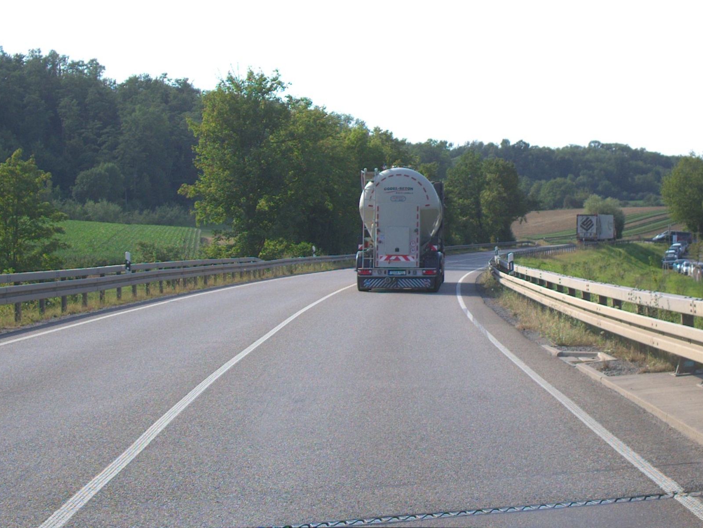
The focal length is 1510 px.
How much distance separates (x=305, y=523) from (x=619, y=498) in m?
2.10

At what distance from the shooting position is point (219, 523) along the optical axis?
8.46 meters

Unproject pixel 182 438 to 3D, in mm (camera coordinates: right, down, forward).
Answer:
(-1331, 1370, 11874)

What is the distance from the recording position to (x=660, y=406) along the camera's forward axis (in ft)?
45.1

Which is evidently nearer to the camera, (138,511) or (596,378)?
(138,511)

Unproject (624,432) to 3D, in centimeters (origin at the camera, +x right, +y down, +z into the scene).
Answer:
(228, 139, 1258)

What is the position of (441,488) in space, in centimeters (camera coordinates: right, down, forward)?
(58, 143, 968)

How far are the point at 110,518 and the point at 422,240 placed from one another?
3651cm

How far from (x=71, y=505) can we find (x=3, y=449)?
8.27ft

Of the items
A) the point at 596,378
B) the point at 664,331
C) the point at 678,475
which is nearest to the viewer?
the point at 678,475

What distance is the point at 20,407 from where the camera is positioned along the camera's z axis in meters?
14.0

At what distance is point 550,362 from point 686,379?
4.04 metres

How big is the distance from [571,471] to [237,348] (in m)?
11.5

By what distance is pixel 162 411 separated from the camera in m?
13.6

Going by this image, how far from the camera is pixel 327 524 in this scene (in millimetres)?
8397

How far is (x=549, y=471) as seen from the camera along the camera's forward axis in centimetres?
1032

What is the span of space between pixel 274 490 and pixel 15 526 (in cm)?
187

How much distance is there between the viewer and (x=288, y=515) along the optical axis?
28.4 feet

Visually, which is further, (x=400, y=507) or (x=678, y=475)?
(x=678, y=475)

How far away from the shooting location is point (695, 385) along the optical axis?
15.3 meters

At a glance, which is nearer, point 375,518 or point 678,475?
point 375,518

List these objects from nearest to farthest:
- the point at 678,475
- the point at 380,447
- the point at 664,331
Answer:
1. the point at 678,475
2. the point at 380,447
3. the point at 664,331

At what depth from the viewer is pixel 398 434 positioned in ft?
40.5
